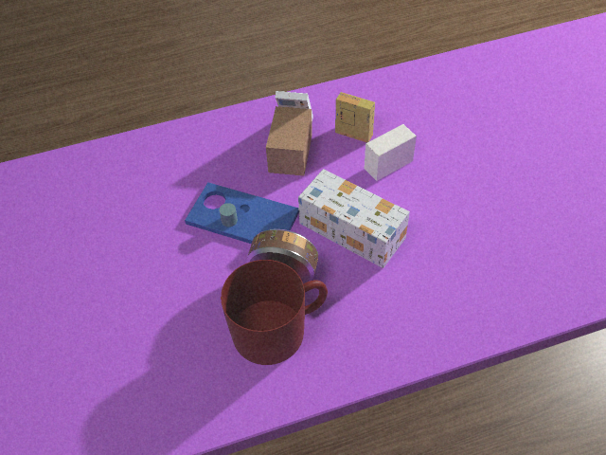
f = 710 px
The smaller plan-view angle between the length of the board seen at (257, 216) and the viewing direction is 67 degrees.
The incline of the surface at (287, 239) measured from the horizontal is 10 degrees.
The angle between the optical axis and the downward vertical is 37 degrees.
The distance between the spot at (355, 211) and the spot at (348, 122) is 190 millimetres.
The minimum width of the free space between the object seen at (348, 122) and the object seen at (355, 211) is 119 millimetres.
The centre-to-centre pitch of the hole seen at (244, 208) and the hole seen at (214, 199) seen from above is 46 millimetres.
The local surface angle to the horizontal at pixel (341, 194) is 0 degrees.
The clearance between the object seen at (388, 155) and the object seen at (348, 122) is 37 millimetres.
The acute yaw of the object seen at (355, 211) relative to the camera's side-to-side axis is 35 degrees.
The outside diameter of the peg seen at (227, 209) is 22 millimetres.
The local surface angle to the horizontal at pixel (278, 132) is 0 degrees.
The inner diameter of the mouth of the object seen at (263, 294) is 92 millimetres.
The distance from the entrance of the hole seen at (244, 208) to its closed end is 4 millimetres.
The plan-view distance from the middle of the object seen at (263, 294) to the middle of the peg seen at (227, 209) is 176 millimetres.
